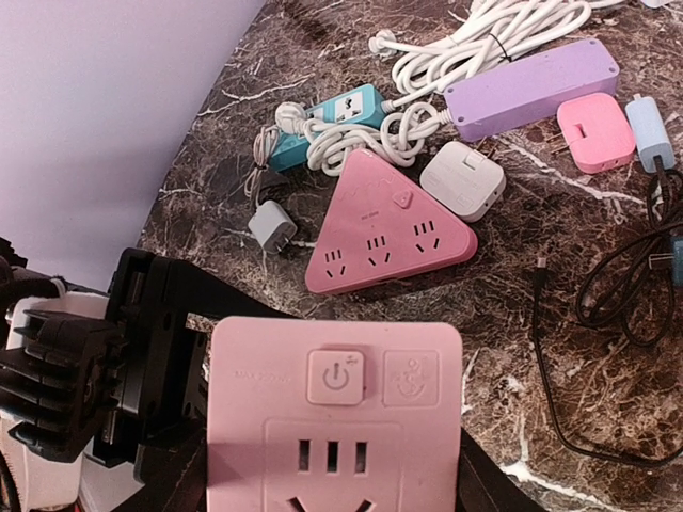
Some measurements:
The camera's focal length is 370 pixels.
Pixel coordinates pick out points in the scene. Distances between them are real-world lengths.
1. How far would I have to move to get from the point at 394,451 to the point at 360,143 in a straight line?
0.297 m
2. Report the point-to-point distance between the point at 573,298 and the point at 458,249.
0.096 m
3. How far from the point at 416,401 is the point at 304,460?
0.029 m
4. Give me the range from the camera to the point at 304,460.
0.073 m
